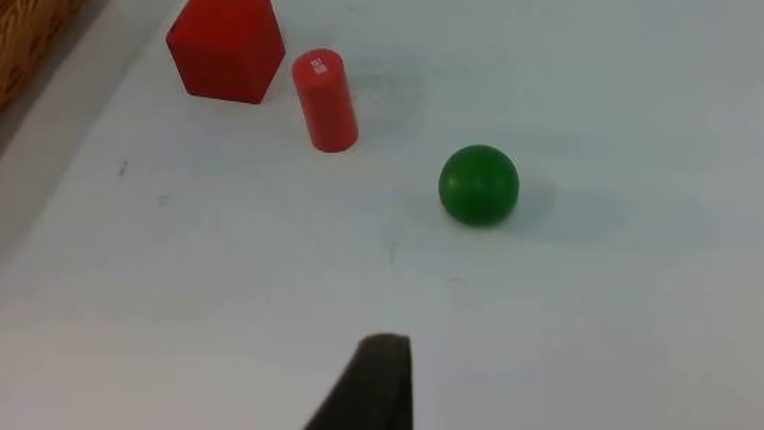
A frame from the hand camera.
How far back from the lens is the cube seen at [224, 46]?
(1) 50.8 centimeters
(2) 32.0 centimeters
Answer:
(1)
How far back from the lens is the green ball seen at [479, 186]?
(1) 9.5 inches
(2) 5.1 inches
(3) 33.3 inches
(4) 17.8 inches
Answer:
(4)
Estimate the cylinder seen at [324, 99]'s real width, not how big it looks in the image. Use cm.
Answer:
2.8 centimeters
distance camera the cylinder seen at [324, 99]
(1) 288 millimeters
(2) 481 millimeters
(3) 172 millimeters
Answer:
(2)
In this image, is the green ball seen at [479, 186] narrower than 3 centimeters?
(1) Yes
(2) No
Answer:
(2)
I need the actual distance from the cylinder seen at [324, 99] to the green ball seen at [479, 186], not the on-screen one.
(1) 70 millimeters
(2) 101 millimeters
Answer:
(2)
